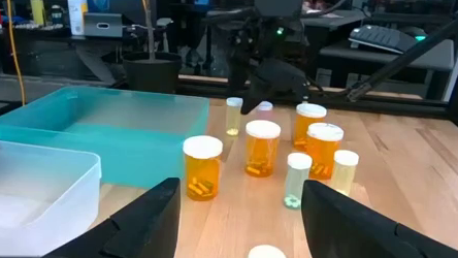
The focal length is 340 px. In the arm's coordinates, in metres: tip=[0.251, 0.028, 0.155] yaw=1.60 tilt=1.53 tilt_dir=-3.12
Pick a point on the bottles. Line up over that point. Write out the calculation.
Bottles: pixel (262, 146)
Going straight down, the gripper lands: below the image
Gap right in the image: about 0.059 m
Gap up in the image: about 0.291 m
Image right, in the arm's axes = (cos(yaw), sin(yaw)) = (cos(1.60), sin(1.60)) = (-0.029, 1.000)
Image up, in the arm's axes = (-sin(yaw), cos(yaw)) = (-1.000, -0.029)
Move = gap right * image right + gap up * image up = 0.059 * (-0.029, 1.000) + 0.291 * (-1.000, -0.029) = (-0.293, 0.051) m
Goal = tip + move = (0.251, 0.028) + (-0.293, 0.051) = (-0.042, 0.079) m
Distance to move = sqrt((-0.293)^2 + 0.051^2) = 0.297 m
Lined up already (within 0.02 m)? 0.297 >= 0.02, so no
